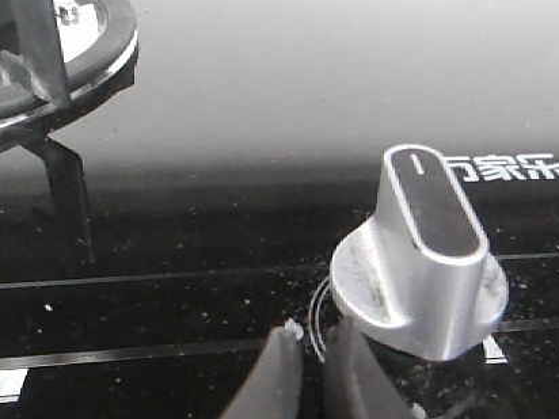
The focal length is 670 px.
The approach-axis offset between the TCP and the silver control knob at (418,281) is 28mm.
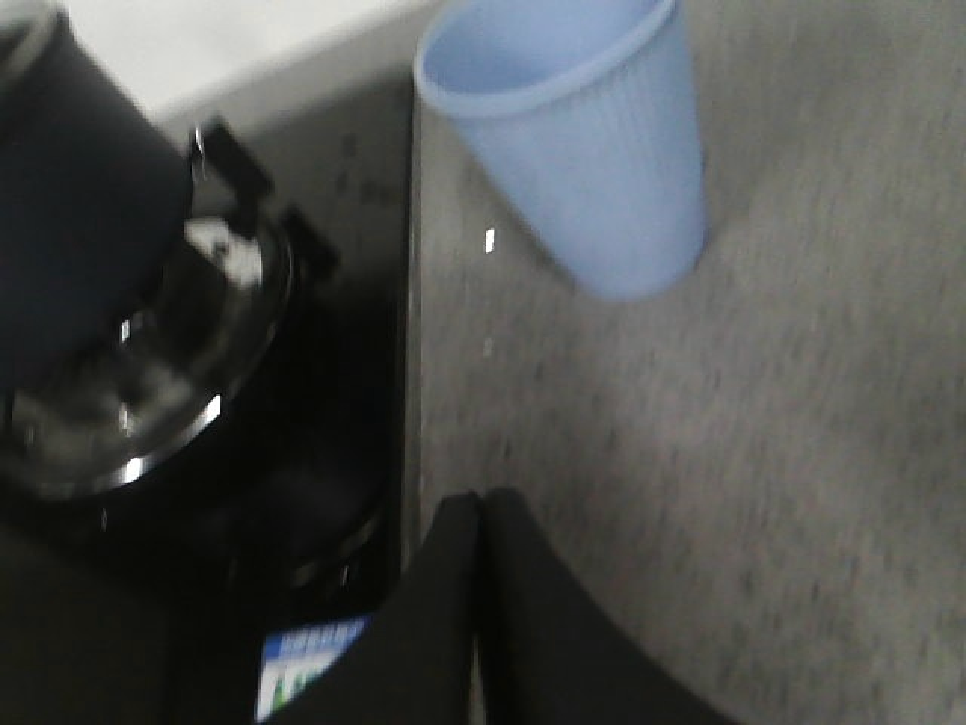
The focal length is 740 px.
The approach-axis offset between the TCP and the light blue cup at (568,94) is 109mm.
